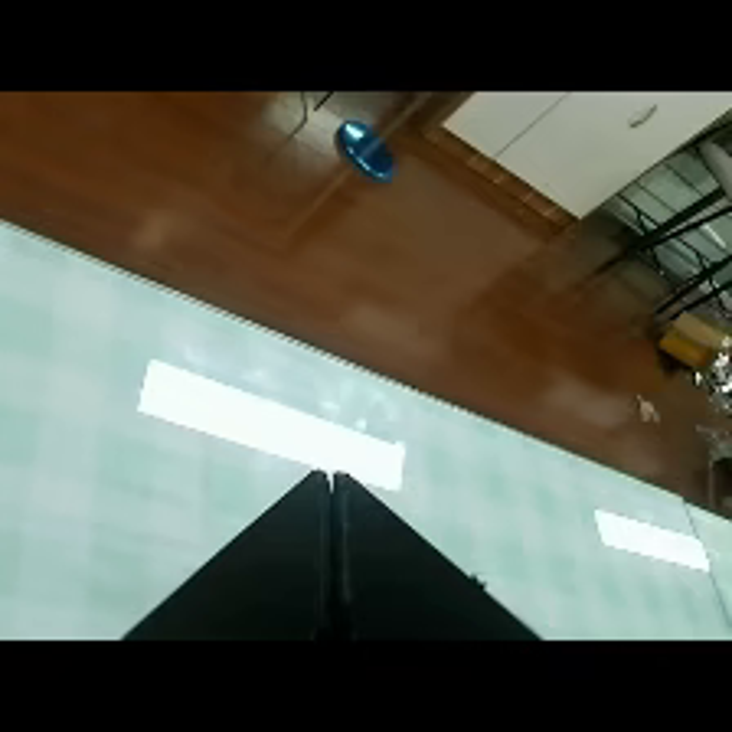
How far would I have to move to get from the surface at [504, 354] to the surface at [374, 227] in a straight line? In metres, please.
0.68
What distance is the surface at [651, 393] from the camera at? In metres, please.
3.65
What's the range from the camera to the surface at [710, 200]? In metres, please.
3.98
